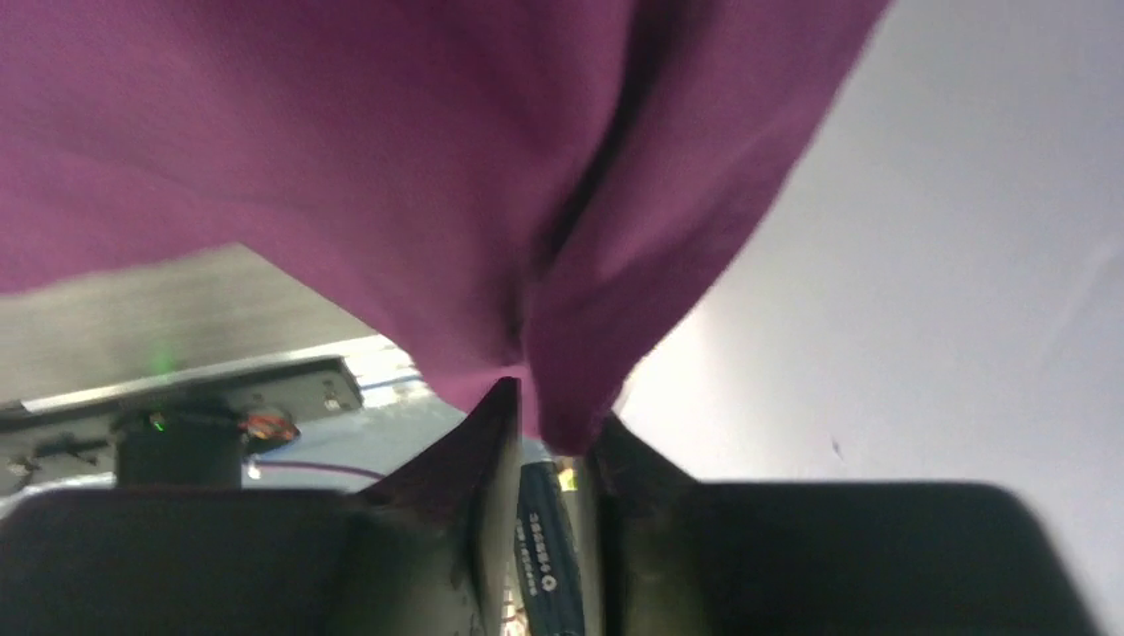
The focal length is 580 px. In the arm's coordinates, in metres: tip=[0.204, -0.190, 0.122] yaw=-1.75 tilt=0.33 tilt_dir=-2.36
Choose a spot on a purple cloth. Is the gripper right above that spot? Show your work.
Purple cloth: at (501, 164)
Spot straight below the gripper: (512, 286)
Offset right in the picture ≈ 0.003 m
Offset up in the picture ≈ 0.027 m
Picture right, in the arm's axes = (cos(yaw), sin(yaw)) = (cos(-1.75), sin(-1.75)) = (-0.178, -0.984)
Picture up, in the arm's axes = (-sin(yaw), cos(yaw)) = (0.984, -0.178)
Move = offset right × picture right + offset up × picture up = 0.003 × (-0.178, -0.984) + 0.027 × (0.984, -0.178) = (0.026, -0.008) m
Target = tip + move = (0.204, -0.190) + (0.026, -0.008) = (0.230, -0.198) m
Distance to move = √(0.026² + (-0.008)²) = 0.027 m
Lined up (within 0.02 m)? 0.027 ≥ 0.02, so no
